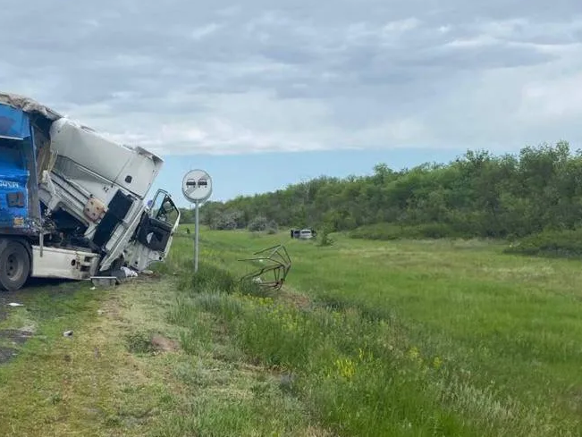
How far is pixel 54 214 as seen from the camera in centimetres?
1644

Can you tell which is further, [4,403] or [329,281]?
[329,281]

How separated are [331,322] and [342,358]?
4204 millimetres

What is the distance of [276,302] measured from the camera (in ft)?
53.8

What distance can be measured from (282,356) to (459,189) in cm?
6565

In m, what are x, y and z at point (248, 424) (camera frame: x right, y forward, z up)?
(-0.32, 6.01, -1.62)

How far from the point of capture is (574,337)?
1566cm

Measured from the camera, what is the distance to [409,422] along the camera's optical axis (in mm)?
6298

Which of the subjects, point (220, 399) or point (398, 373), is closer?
point (220, 399)

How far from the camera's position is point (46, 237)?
16.0 meters

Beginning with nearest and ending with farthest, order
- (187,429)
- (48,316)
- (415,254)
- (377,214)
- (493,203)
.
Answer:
(187,429), (48,316), (415,254), (493,203), (377,214)

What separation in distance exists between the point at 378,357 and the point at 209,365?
2655 mm

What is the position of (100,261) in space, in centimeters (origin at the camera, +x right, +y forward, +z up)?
(-419, 1682, -93)

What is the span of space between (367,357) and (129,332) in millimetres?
3224

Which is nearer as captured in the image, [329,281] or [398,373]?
[398,373]

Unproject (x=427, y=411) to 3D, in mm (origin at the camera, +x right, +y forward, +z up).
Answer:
(1171, 6807, -1670)

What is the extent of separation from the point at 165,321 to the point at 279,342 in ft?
8.74

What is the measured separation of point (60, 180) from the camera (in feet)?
54.0

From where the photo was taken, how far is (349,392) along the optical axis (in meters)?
7.23

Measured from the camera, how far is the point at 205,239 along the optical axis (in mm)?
60323

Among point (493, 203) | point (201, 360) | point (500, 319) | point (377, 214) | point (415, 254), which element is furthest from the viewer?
point (377, 214)

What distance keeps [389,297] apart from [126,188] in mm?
8028

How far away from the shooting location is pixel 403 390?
24.9 ft
